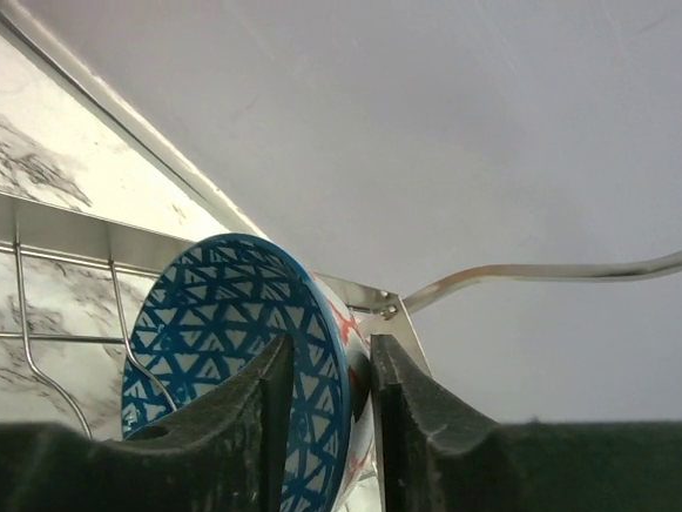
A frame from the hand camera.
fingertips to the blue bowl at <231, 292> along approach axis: 4 centimeters.
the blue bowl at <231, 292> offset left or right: Left 4 centimeters.
